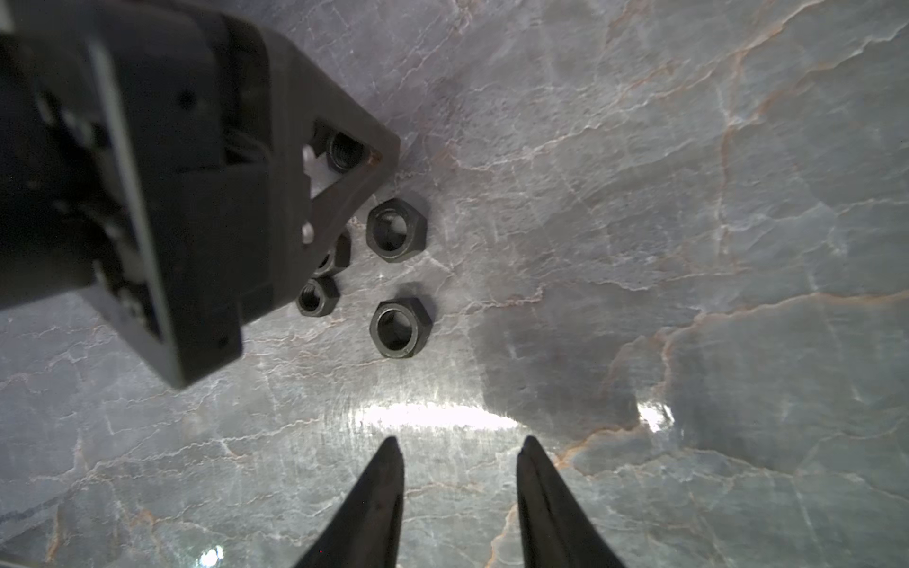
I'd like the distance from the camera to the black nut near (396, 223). 14.7 centimeters
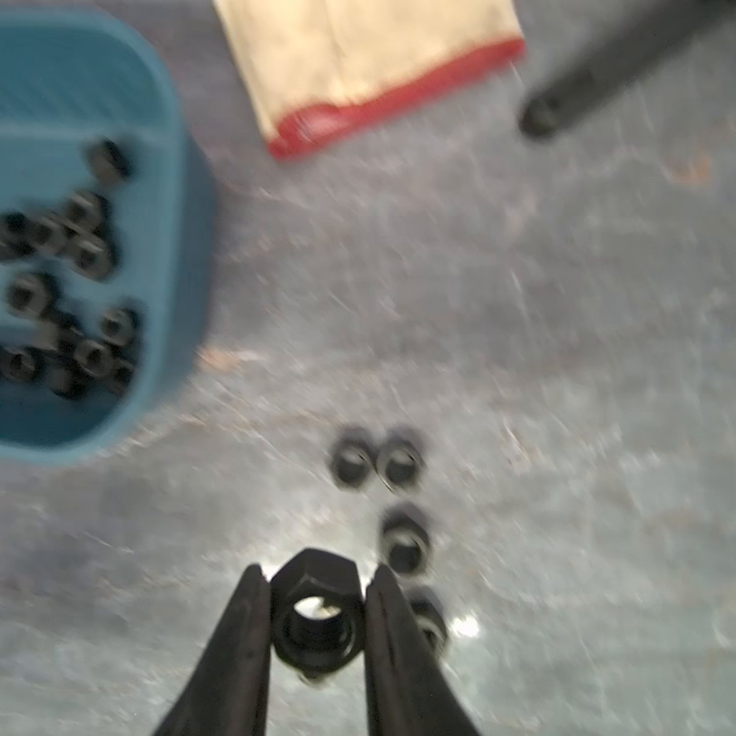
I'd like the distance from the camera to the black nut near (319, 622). 8.5 centimeters
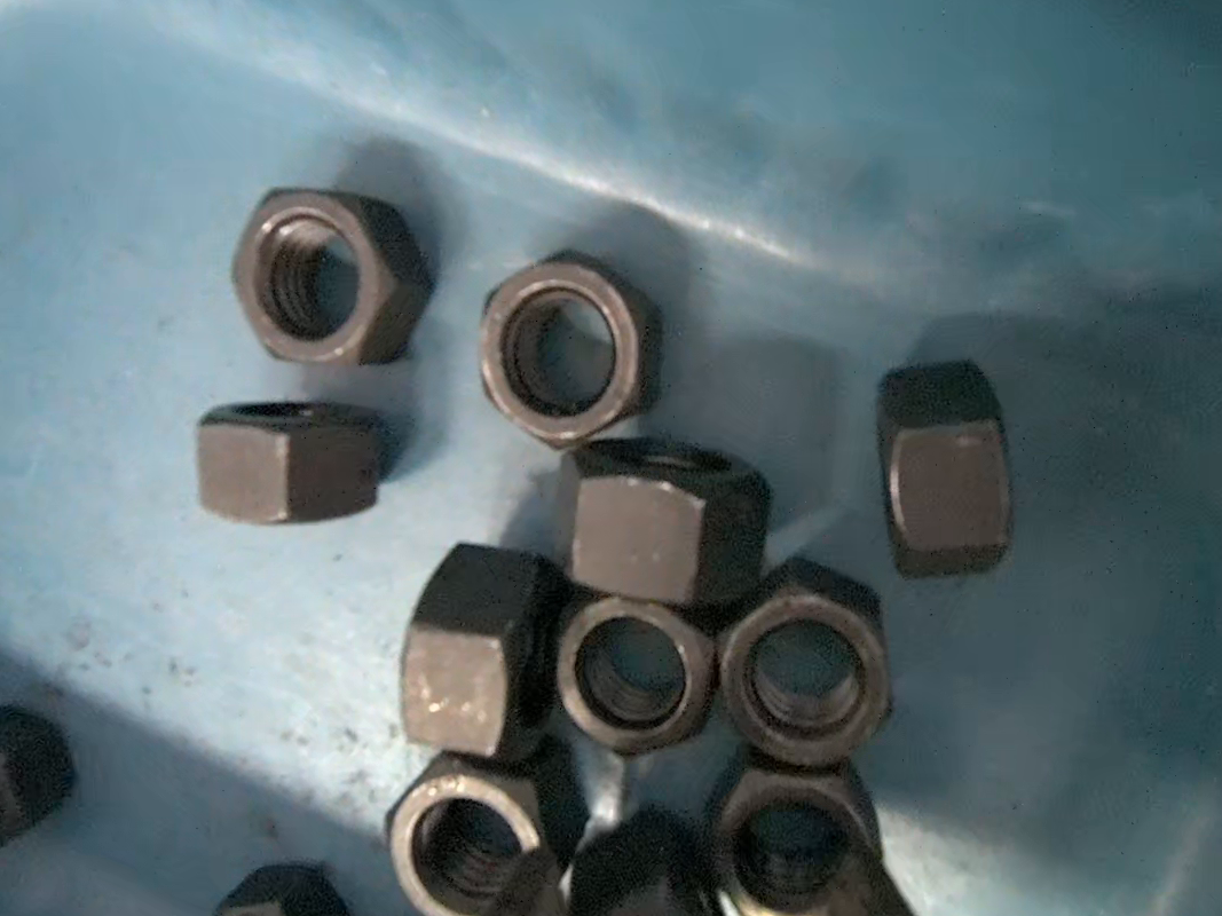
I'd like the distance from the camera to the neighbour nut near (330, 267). 10.4 centimeters
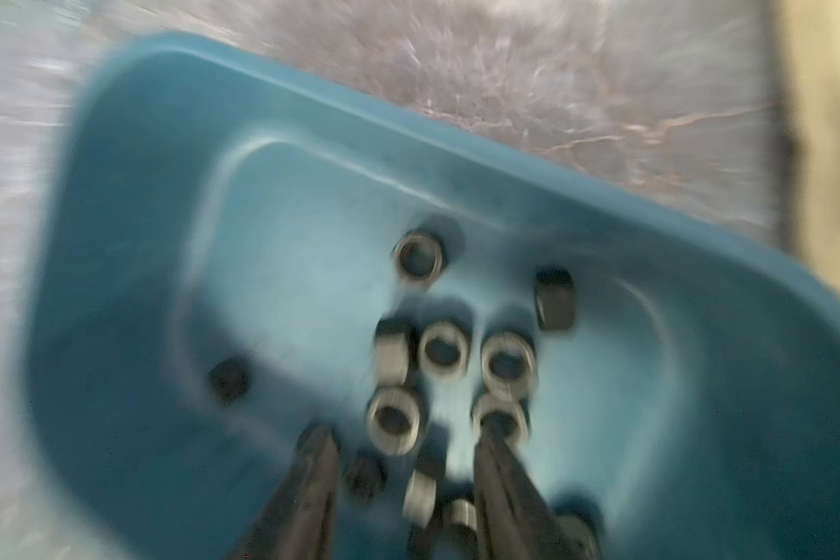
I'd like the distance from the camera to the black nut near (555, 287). 13.1 centimeters
